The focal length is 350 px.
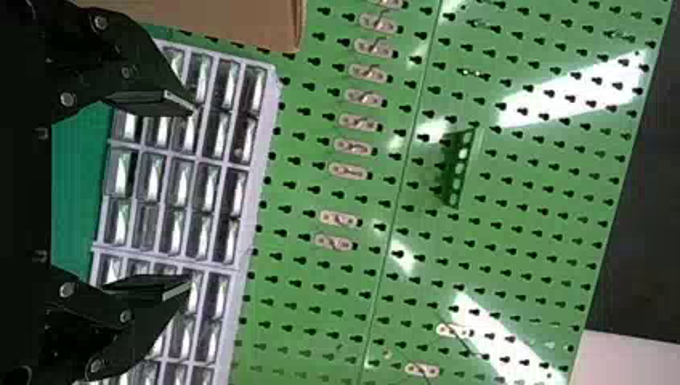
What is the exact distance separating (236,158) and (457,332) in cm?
60.6

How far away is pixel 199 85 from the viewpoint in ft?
1.760

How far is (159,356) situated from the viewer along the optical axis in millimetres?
566

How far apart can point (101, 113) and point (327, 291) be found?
0.516 metres

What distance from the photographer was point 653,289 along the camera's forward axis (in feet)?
2.916

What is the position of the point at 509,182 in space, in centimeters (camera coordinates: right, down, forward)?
(36.8, -3.0, 75.8)

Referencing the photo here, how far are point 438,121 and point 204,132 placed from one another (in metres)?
0.460

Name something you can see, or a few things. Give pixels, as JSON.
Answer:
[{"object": "box", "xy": [233, 20]}]

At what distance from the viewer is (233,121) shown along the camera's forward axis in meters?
0.536

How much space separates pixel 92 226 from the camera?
53.6cm

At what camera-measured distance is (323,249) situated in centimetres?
73.1

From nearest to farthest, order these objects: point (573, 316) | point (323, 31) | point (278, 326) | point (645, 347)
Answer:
point (323, 31), point (278, 326), point (573, 316), point (645, 347)

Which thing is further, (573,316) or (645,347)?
(645,347)

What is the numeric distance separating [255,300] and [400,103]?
51.2cm

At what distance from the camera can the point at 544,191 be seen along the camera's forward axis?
0.755m

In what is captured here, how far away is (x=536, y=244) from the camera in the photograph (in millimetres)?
767

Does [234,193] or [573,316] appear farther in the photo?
[573,316]

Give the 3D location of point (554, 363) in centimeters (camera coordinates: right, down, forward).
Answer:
(49.6, 39.2, 80.0)
